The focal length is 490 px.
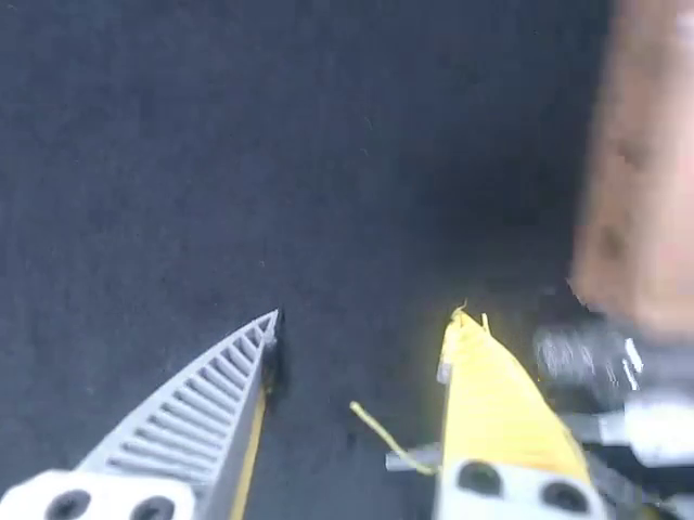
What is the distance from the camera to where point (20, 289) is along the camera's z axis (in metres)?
0.231

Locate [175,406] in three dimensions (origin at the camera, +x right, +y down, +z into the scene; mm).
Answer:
(-31, 29, 95)

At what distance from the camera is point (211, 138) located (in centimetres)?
21.1

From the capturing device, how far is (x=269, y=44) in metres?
0.204

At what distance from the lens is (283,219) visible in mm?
212

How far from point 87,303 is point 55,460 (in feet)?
0.270

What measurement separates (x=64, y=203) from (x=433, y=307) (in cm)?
17.0

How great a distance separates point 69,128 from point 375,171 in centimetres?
13.6

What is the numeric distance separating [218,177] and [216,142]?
15mm

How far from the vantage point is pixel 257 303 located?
8.61 inches

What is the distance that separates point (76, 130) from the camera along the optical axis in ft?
0.716

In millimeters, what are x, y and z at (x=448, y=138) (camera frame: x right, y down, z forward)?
(46, -47, 200)

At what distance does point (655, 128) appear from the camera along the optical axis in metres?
0.145

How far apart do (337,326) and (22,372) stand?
154 millimetres

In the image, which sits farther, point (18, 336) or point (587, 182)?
point (18, 336)

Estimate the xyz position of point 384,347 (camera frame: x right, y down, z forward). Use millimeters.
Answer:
(22, 40, 214)

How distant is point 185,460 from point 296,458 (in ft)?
0.508

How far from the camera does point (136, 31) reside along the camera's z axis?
0.690 feet

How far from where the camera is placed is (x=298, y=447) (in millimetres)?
225

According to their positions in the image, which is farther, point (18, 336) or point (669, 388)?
point (18, 336)
